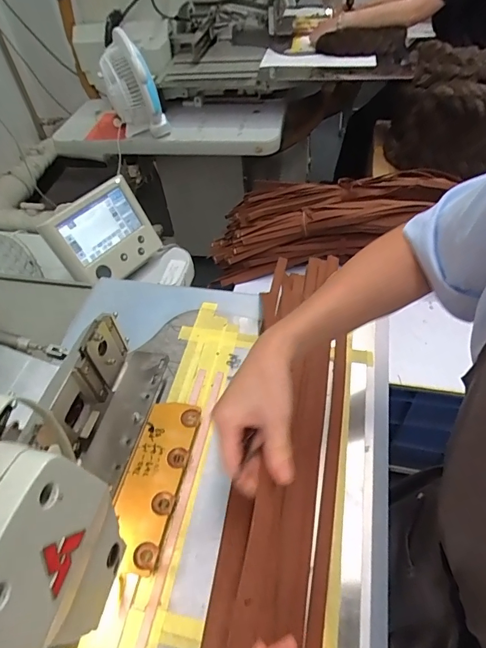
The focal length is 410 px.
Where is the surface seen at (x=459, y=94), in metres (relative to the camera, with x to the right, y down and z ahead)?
(0.539, -0.572, 1.016)

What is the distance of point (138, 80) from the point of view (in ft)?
3.870

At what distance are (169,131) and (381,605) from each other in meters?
1.321

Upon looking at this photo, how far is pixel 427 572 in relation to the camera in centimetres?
40.5

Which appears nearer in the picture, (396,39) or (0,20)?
(396,39)

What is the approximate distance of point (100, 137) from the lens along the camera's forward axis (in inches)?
53.75

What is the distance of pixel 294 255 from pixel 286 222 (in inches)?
3.63

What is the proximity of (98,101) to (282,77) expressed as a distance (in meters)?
0.738

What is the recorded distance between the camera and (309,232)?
1.100 metres

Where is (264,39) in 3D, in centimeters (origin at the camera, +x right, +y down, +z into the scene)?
(7.9, -103.5, 148.1)

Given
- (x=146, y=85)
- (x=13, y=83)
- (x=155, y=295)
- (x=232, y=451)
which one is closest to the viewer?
(x=232, y=451)

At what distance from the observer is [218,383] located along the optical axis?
0.548 metres

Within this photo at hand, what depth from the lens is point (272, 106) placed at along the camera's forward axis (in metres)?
1.443

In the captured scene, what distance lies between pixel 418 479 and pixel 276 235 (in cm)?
74.9

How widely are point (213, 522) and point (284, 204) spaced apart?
0.924 m

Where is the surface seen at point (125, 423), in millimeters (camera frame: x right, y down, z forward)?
(-138, 117, 476)

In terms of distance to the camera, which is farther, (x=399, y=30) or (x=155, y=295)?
(x=399, y=30)

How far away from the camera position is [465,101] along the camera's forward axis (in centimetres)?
104.5

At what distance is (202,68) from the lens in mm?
1425

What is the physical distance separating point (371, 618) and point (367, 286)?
1.019ft

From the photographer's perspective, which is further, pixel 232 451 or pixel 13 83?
pixel 13 83

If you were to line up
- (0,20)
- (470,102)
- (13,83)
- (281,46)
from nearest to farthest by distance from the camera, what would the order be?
(470,102), (281,46), (0,20), (13,83)

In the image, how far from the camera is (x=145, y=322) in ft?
2.221
